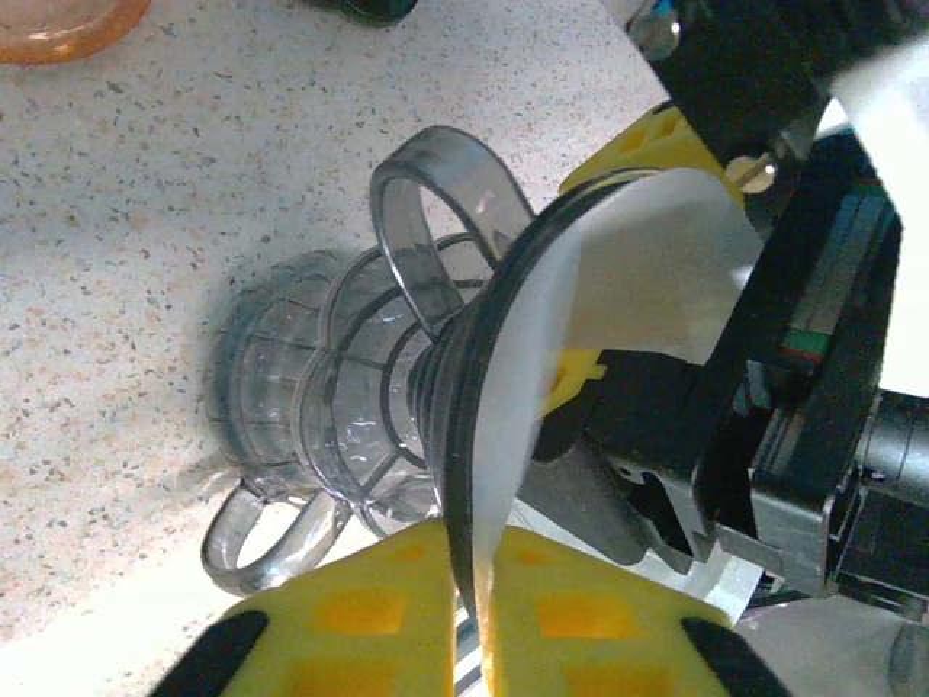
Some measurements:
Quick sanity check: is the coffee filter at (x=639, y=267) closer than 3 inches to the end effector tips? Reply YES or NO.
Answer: YES
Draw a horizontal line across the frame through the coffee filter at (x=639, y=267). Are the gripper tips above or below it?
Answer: below
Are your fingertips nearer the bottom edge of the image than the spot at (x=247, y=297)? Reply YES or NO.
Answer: YES
